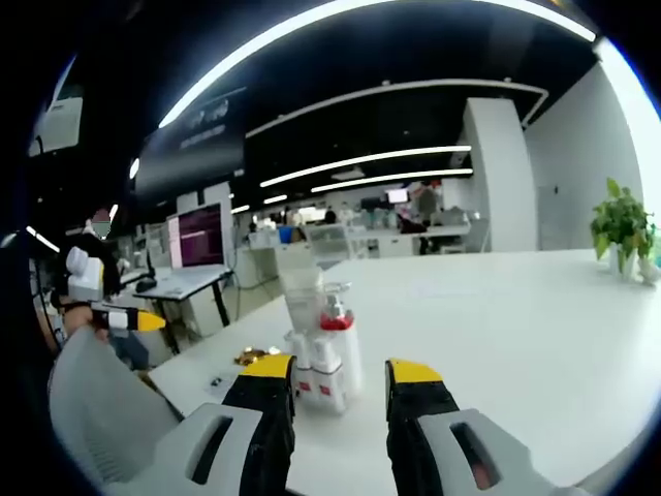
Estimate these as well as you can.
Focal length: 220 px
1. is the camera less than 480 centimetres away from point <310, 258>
yes
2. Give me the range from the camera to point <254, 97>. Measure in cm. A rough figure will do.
It's roughly 224 centimetres from the lens.
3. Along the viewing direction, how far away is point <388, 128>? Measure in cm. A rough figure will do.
Looks like 360 centimetres.
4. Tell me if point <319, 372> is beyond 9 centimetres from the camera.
yes
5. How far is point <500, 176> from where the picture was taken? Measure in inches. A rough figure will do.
Roughly 85 inches.
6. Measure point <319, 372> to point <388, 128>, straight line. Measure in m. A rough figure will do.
roughly 4.36 metres
